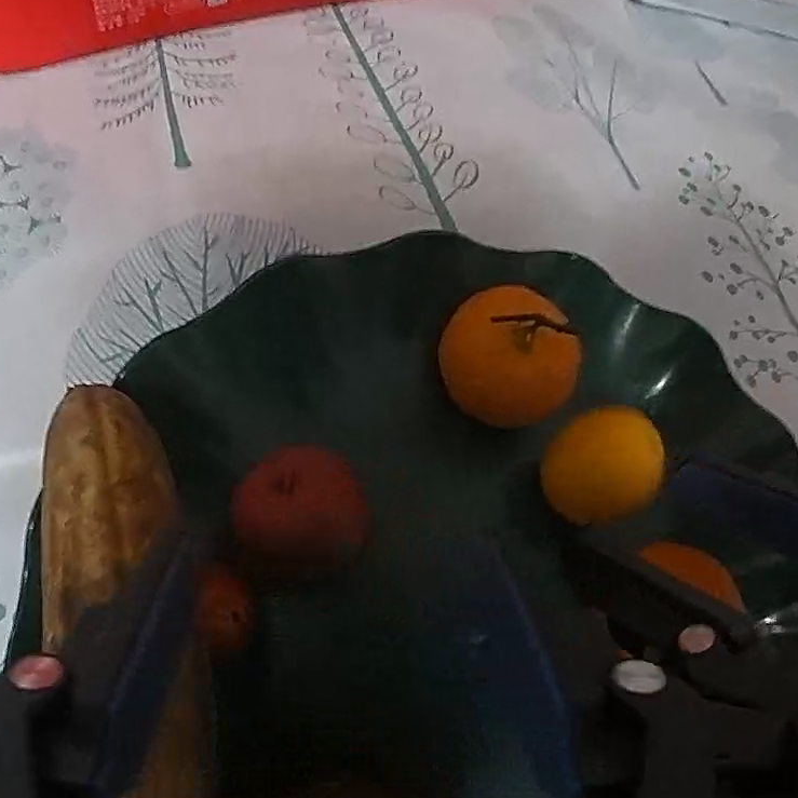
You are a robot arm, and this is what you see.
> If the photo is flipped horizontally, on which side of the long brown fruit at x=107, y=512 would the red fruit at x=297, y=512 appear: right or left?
left
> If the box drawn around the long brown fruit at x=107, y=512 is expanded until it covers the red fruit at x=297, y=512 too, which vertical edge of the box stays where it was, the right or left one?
left
